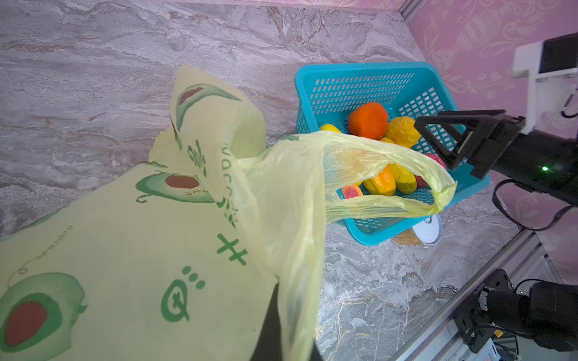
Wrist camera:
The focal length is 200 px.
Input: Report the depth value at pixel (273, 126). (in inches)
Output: 15in
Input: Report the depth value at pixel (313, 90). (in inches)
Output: 14in
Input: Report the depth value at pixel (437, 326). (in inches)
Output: 15in
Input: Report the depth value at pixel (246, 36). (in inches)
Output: 17in
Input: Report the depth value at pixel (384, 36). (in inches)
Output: 24in
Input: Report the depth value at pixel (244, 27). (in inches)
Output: 17in
